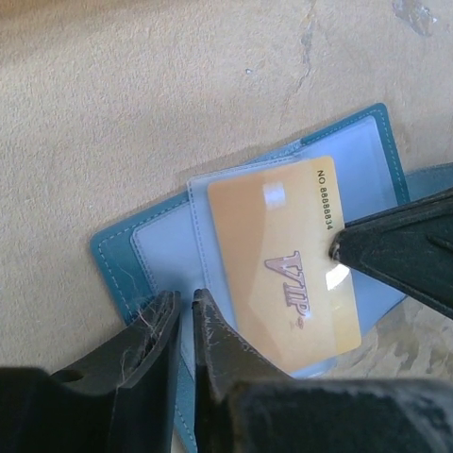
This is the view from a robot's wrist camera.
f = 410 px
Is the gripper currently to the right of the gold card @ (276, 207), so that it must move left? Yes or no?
No
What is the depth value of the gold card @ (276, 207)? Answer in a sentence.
The gold card @ (276, 207) sits about 16.1 cm away.
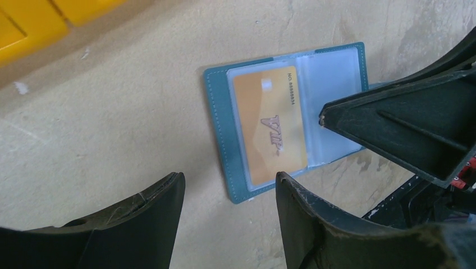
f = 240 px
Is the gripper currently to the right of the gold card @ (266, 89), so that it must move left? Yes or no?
No
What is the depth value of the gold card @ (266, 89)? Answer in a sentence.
The gold card @ (266, 89) sits about 19.0 cm away.
